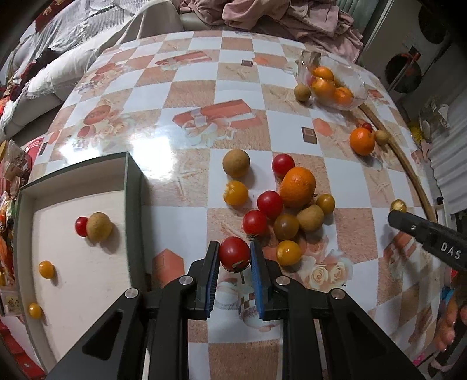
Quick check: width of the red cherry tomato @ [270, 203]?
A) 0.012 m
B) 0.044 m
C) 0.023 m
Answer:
C) 0.023 m
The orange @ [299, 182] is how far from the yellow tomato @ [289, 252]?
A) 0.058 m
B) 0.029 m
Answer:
A) 0.058 m
